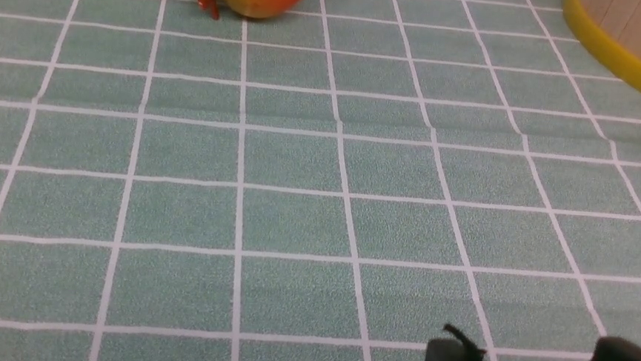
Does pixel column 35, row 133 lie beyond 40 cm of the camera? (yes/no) No
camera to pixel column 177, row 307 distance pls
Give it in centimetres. About 23.7 cm.
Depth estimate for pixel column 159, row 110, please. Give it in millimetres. Its depth is about 319 mm.
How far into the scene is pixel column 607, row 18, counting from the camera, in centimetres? It's about 42.1 cm away.
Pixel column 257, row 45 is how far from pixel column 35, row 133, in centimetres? Straight line: 13.8 cm.
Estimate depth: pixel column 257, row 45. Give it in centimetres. Around 37.8 cm.
